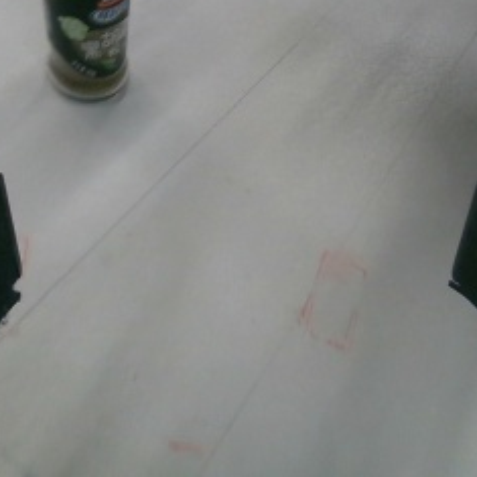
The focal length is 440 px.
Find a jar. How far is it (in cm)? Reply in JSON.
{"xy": [86, 43], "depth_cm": 19.2}
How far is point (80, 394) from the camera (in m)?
0.170
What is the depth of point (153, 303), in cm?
19.1
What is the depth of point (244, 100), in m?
0.252
